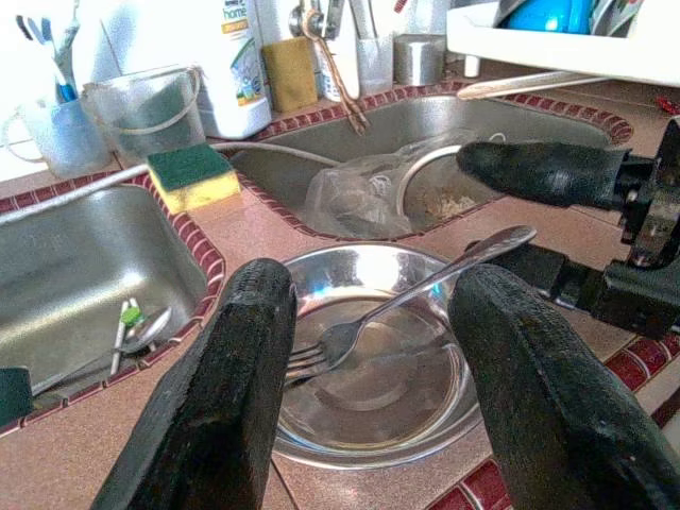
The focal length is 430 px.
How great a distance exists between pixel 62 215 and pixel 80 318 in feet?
0.413

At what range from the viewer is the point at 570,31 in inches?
23.64

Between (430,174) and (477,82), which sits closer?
(430,174)

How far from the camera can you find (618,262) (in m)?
0.176

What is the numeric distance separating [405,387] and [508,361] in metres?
0.144

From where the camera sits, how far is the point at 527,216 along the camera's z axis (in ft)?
1.063

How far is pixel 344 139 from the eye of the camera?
62.3cm

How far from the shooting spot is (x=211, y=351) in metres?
0.068

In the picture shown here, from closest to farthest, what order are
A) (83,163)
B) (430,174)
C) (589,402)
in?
(589,402), (83,163), (430,174)

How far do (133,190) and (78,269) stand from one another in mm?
121

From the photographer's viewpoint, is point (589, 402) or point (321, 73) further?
point (321, 73)

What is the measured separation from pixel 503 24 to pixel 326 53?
11.80 inches

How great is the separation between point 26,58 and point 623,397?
599mm

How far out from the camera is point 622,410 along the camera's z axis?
0.060 meters

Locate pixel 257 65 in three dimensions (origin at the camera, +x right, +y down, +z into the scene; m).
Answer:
(-0.104, -0.230, 0.524)

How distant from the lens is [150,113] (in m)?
0.446

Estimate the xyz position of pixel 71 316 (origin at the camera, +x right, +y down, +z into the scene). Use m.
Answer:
(-0.319, 0.076, 0.500)

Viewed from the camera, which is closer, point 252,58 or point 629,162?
point 629,162

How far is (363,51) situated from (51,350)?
1.808 ft

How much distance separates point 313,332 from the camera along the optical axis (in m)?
0.238

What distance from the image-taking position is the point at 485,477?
16.9cm

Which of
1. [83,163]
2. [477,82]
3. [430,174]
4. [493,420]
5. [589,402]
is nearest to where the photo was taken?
[589,402]

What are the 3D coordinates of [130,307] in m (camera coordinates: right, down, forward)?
(-0.255, 0.067, 0.511)
